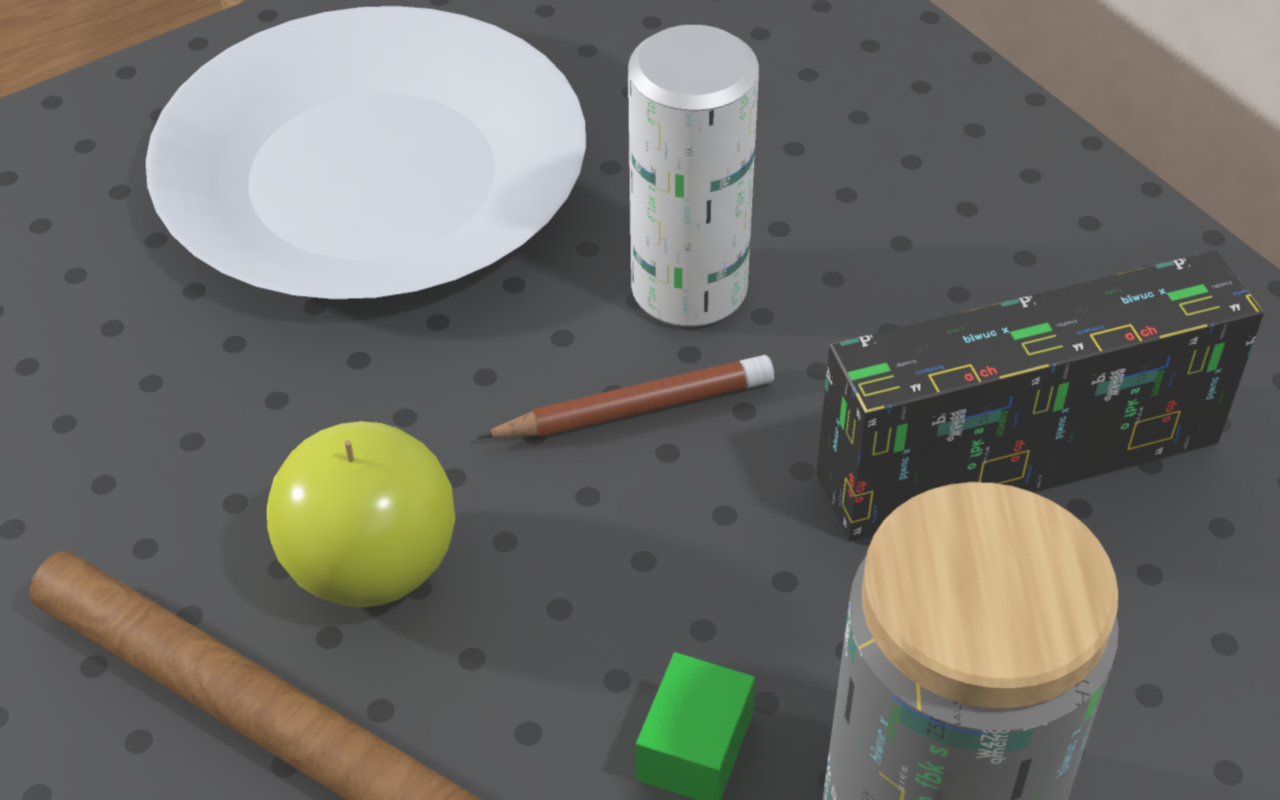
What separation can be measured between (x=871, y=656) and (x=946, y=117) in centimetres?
43.8

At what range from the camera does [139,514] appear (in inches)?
30.84

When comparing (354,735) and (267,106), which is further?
(267,106)

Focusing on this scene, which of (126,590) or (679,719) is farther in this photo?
(126,590)

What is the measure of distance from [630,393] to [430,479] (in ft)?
0.390

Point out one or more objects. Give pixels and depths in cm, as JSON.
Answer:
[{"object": "plate", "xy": [365, 152], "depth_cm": 92.4}, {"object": "can", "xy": [691, 172], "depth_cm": 77.6}]

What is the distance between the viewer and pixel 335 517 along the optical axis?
705 mm

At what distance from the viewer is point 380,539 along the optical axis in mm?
707

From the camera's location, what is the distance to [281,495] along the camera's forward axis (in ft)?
2.356

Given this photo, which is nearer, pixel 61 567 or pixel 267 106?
pixel 61 567

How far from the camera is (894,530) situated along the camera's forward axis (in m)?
0.583

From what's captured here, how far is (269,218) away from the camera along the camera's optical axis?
0.894 meters

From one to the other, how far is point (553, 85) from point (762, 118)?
10.6 cm

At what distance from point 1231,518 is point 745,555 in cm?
20.2

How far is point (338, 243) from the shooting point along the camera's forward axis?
2.895ft

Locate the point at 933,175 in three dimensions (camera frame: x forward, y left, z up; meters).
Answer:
(0.916, -0.143, 0.109)

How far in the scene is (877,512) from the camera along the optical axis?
761mm

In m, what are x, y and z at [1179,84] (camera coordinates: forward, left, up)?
(1.070, -0.306, 0.179)
